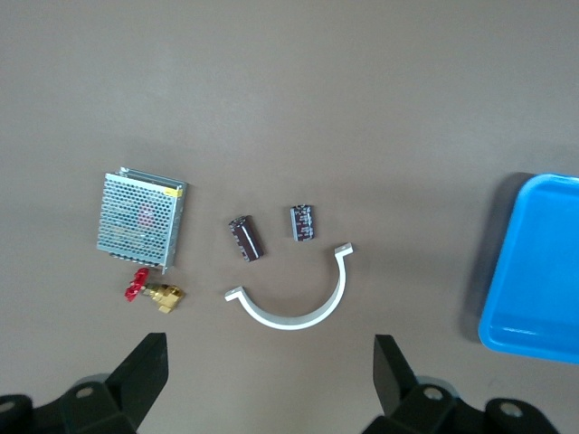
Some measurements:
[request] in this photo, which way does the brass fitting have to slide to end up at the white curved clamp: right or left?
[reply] right
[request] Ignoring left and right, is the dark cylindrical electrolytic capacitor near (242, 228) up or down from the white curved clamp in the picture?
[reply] up
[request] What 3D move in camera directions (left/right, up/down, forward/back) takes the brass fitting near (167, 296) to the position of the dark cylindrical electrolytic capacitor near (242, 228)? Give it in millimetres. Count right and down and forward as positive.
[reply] [+114, -101, -26]
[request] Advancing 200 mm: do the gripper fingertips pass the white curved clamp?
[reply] no
